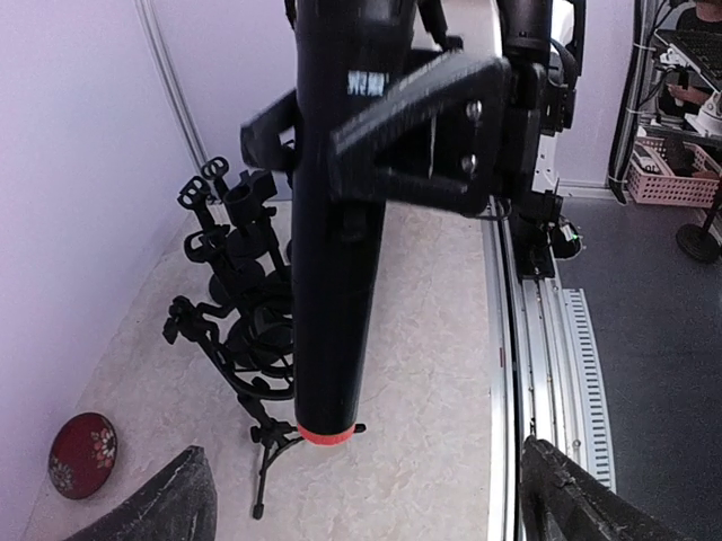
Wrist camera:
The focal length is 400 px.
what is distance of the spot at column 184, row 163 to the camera 90.9 cm, roughly.
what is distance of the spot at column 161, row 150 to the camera 82.0 cm, roughly.
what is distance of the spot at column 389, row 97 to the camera 11.9 cm, roughly.
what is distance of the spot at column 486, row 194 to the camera 14.6 cm, roughly.
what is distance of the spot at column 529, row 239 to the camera 68.5 cm, roughly.
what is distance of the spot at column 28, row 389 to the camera 47.5 cm, roughly.
